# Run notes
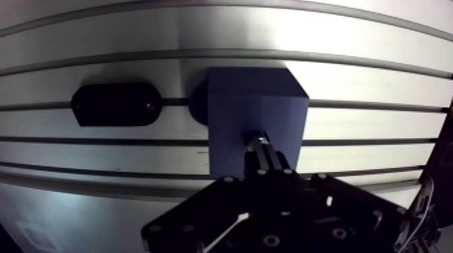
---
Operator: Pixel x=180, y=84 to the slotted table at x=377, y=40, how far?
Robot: That's roughly 21 cm.
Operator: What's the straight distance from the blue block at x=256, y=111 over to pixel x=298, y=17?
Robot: It comes to 10 cm.
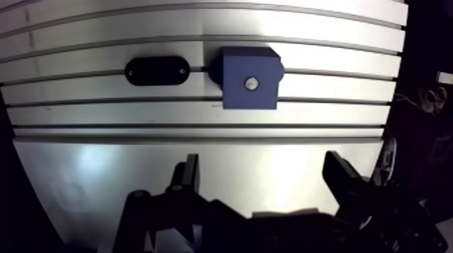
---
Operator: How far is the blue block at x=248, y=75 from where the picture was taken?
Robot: Roughly 33 cm from the viewpoint.
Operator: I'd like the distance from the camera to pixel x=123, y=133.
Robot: About 45 cm from the camera.
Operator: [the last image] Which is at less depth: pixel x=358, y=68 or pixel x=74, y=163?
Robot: Pixel x=358, y=68, it seems.
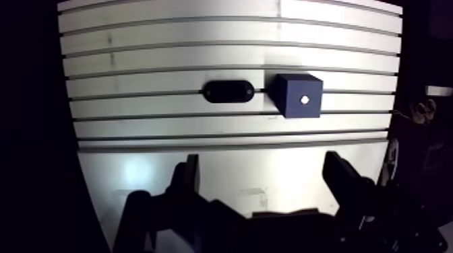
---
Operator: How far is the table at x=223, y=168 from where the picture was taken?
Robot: 59 cm, roughly.
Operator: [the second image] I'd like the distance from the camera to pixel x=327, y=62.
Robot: Looks like 39 cm.
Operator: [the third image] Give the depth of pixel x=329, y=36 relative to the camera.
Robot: Pixel x=329, y=36 sits about 49 cm away.
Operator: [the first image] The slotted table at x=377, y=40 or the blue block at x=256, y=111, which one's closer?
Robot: It's the blue block.
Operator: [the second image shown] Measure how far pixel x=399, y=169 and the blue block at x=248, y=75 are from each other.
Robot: 204 cm
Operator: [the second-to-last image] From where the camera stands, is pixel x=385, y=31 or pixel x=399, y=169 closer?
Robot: Pixel x=385, y=31 is closer to the camera.
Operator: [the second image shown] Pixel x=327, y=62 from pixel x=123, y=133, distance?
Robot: Somewhere around 38 cm.
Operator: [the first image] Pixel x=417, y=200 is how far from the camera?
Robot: Looks like 33 cm.
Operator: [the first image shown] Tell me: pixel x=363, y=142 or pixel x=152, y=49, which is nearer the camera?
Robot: Pixel x=152, y=49, I think.
